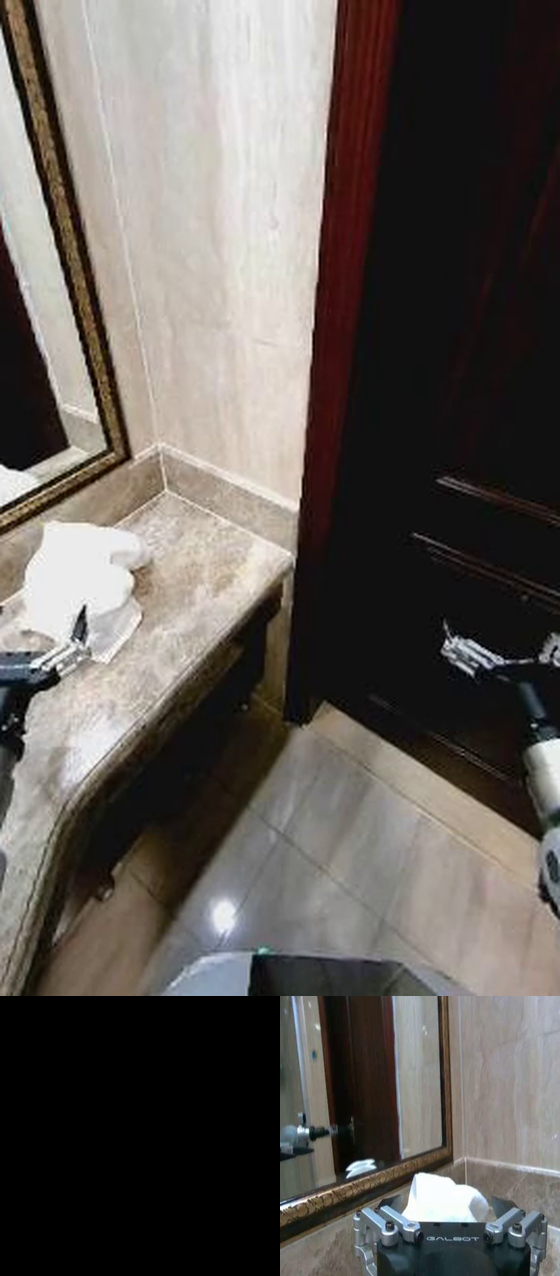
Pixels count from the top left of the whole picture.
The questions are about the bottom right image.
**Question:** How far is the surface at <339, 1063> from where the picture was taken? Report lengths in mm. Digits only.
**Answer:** 1374

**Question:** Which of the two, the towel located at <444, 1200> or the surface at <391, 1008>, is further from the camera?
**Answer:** surface at <391, 1008>

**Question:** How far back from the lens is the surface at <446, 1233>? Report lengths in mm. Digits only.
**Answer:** 130

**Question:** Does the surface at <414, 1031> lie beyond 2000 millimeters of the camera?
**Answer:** no

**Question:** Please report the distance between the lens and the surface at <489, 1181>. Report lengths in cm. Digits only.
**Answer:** 62.6

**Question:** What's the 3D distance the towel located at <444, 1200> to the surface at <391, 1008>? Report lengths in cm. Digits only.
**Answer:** 79.3

